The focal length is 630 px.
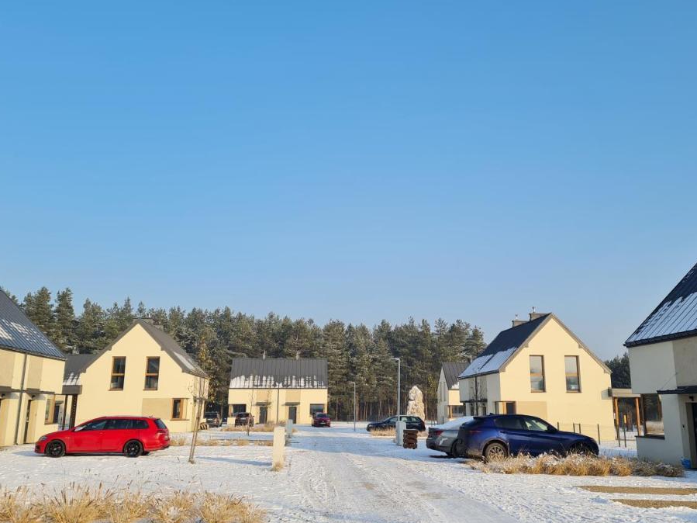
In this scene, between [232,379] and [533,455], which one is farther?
[232,379]

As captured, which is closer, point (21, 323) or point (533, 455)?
point (533, 455)

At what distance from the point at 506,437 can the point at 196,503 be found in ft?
41.7

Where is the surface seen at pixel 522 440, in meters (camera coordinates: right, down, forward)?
(5.92, 6.05, 21.33)

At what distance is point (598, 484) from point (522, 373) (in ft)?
82.9

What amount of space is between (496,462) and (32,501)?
13.1 m

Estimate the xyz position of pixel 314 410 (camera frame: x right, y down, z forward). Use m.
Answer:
(-3.48, 15.56, 66.96)

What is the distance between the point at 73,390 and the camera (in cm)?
4876

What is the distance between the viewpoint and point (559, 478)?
17515 millimetres

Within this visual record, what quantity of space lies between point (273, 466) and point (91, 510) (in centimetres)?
991

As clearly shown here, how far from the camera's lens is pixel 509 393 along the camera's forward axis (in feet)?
132

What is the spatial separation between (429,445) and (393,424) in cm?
2541

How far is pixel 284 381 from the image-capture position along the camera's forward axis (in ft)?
220

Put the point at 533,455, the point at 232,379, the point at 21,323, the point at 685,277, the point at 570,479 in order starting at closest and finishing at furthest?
the point at 570,479, the point at 533,455, the point at 685,277, the point at 21,323, the point at 232,379

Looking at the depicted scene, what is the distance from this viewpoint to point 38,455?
2608 cm

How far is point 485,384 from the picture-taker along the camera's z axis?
43682mm

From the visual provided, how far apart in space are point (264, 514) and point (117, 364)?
3865cm

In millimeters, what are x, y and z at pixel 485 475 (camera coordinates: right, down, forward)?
(3927, 6088, 18052)

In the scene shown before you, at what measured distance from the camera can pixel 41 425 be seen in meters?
34.5

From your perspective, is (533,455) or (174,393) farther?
(174,393)

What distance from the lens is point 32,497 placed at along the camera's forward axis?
530 inches

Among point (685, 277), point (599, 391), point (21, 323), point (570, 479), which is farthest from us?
point (599, 391)

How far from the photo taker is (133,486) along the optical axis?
627 inches
